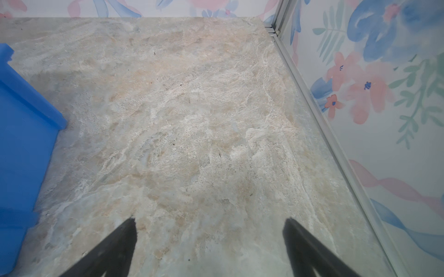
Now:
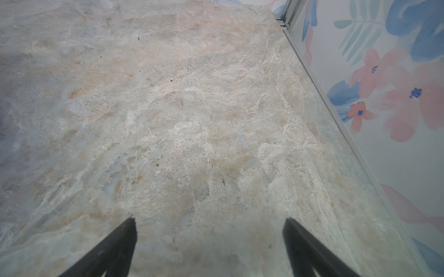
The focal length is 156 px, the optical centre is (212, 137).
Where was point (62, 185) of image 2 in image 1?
[113, 157]
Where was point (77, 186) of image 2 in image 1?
[122, 158]
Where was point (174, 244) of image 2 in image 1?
[186, 192]
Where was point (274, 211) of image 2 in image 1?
[255, 173]
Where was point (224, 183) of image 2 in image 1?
[220, 155]
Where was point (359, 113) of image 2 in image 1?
[333, 103]
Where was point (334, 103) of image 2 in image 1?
[315, 97]
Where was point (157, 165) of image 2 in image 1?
[173, 144]
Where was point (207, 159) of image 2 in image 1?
[208, 140]
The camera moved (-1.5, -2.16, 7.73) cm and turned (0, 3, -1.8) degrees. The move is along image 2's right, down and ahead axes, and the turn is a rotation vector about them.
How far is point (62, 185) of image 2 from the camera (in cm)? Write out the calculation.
In image 1: (113, 157)
Lens distortion: small
Corrected for the turn = (113, 157) rotated by (0, -3, 1.8) degrees = (101, 154)
Shift in x = 101 − 62 = 39 px
Pixels from centre = 101 − 212 = -111 px
Depth = (focal length × move right − pixels from centre × move ahead) ÷ shift = (156 × (-1.5) − (-111) × 7.73) ÷ 39 = (-234 − (-858.03)) ÷ 39 = 624.03 ÷ 39 = 16.0 cm
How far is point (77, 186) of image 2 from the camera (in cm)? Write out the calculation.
In image 1: (122, 158)
Lens distortion: small
Corrected for the turn = (122, 158) rotated by (0, -3, 1.8) degrees = (110, 156)
Shift in x = 110 − 77 = 33 px
Pixels from centre = 110 − 212 = -102 px
Depth = (focal length × move right − pixels from centre × move ahead) ÷ shift = (156 × (-1.5) − (-102) × 7.73) ÷ 33 = (-234 − (-788.46)) ÷ 33 = 554.46 ÷ 33 = 16.8 cm
